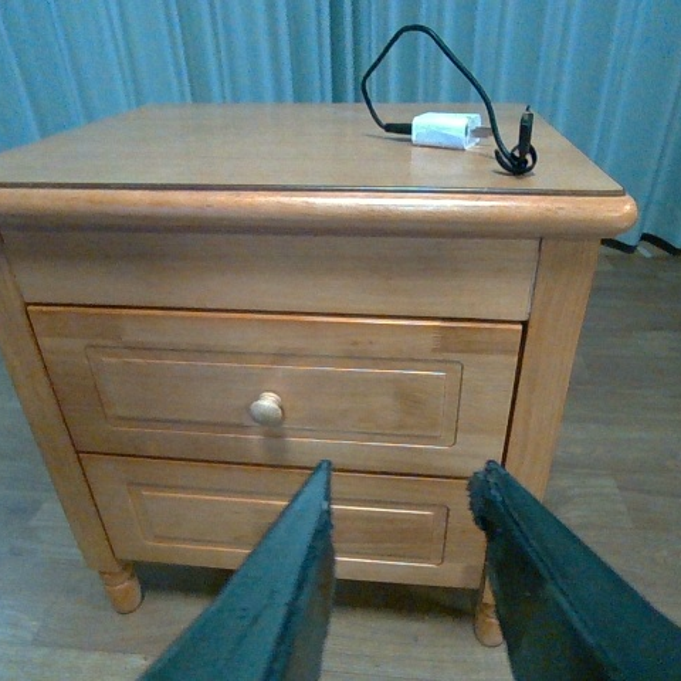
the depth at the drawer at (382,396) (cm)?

42.9 cm

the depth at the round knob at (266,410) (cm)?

42.4 cm

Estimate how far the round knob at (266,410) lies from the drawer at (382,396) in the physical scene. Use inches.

3.5 in

